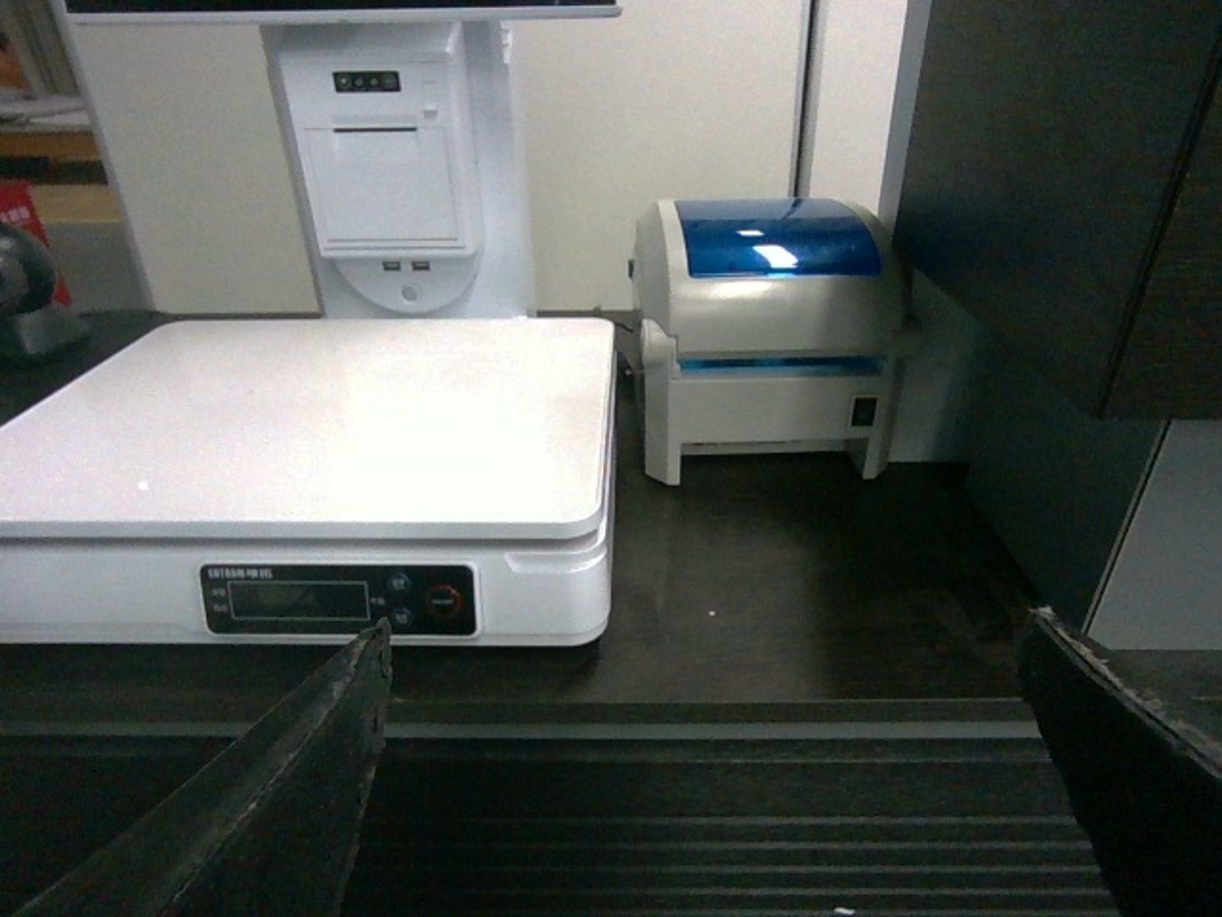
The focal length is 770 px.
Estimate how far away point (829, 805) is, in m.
0.410
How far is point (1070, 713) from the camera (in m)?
0.087
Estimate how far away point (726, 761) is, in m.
0.397
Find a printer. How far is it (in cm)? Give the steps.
Pixel: (770, 300)
Endpoints: (640, 343), (900, 336)
Apparent span = sqrt((900 - 640)^2 + (343 - 336)^2) = 260 px
Actual span ≈ 16.9 cm
Distance = focal length * actual span / apparent span = 770 * 16.9 / 260 = 50.0 cm
